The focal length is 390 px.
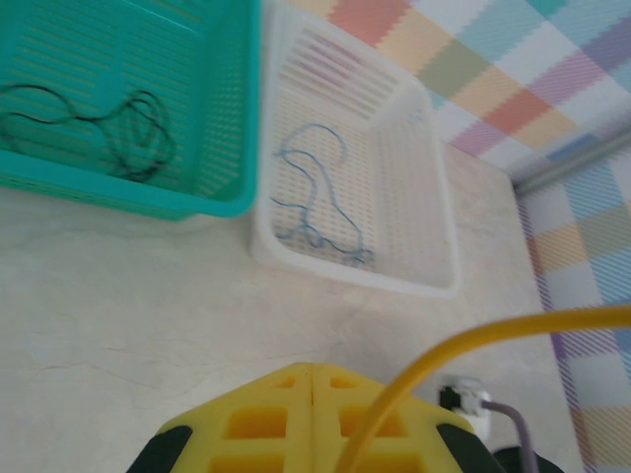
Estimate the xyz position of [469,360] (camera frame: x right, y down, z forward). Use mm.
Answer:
(234, 179, 564)

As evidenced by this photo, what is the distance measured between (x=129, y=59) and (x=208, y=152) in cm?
14.9

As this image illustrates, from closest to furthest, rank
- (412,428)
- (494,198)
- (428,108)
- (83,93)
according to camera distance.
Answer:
(412,428) → (83,93) → (428,108) → (494,198)

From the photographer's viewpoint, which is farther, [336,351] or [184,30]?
[184,30]

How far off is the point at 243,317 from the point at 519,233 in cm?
63.7

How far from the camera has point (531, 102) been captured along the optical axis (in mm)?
674

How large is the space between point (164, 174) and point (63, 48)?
16.7 centimetres

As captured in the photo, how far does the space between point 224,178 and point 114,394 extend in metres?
0.208

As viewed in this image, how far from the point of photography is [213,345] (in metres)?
0.374

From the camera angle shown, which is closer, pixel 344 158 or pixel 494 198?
pixel 344 158

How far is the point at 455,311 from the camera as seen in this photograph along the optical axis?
0.586 meters

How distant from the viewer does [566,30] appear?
1.803 feet

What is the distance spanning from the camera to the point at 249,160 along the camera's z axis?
34.9 cm

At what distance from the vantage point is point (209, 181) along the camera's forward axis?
1.286ft

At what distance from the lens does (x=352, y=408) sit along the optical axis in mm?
70

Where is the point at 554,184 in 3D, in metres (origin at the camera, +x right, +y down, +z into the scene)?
(0.531, -0.115, 0.833)

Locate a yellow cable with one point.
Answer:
[463, 347]

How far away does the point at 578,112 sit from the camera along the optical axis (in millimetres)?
694
